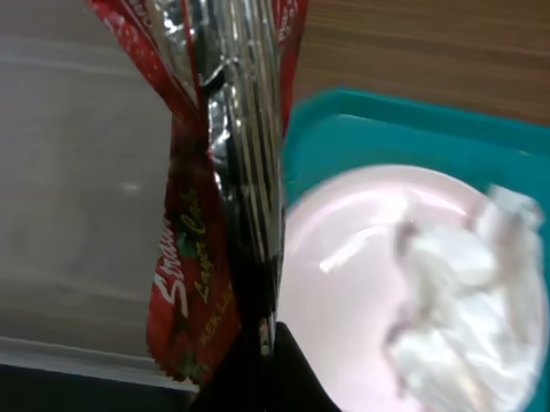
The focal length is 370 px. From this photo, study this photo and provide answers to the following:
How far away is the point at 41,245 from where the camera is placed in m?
0.26

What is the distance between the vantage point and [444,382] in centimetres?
25.0

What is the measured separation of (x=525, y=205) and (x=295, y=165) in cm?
14.8

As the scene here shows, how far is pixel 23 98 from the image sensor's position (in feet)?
0.88

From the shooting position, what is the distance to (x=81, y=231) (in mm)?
262

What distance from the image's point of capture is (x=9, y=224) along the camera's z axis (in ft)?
0.86

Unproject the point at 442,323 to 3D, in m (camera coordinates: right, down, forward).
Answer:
(0.113, 0.079, 0.251)

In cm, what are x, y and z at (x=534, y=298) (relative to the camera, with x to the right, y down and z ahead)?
(16.5, 5.9, 23.8)

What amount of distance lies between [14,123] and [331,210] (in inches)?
9.44

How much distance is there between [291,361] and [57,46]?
29.1cm

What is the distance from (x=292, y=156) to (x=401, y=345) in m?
0.15

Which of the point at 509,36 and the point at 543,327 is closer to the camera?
the point at 543,327

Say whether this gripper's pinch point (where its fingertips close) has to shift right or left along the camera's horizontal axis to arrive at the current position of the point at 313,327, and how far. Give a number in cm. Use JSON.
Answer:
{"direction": "right", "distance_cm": 2.9}

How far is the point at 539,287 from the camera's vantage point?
0.24 metres

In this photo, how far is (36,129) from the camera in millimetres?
268

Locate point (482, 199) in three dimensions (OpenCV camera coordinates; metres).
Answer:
(0.136, -0.004, 0.245)

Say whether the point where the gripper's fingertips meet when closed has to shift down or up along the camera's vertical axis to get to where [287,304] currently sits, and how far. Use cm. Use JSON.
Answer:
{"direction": "down", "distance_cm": 3.4}

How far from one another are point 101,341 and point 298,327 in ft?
0.45

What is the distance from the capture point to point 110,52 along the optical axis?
0.883 feet

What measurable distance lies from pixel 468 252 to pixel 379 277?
0.203ft

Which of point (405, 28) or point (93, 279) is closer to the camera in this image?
point (93, 279)

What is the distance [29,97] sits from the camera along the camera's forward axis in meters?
0.27

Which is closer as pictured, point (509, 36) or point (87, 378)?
point (87, 378)

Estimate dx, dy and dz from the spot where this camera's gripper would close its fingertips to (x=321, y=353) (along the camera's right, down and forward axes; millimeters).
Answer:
(35, 66, 159)

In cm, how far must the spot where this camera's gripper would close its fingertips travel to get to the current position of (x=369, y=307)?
18.0
